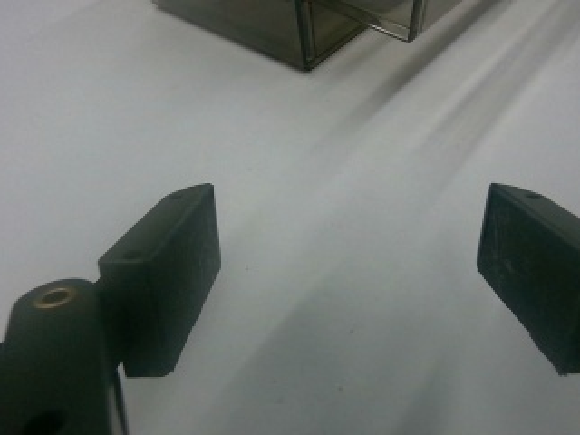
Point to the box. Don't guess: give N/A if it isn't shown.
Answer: (303, 28)
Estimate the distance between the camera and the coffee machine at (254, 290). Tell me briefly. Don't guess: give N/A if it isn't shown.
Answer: N/A
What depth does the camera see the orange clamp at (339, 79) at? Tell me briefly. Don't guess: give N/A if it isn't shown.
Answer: N/A
